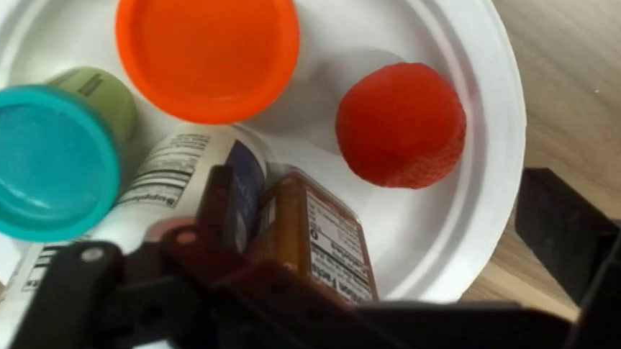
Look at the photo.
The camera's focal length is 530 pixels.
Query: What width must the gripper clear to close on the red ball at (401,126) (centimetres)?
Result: That'd be about 4.4 cm.
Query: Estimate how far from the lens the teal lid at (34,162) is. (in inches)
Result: Estimated at 6.3 in.
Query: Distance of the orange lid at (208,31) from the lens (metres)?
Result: Depth: 0.142 m.
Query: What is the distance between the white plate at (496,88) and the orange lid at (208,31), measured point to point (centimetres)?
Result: Around 10.6 cm.
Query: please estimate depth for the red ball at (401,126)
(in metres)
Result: The red ball at (401,126) sits about 0.173 m away.
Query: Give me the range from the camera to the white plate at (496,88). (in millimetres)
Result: About 186 mm.
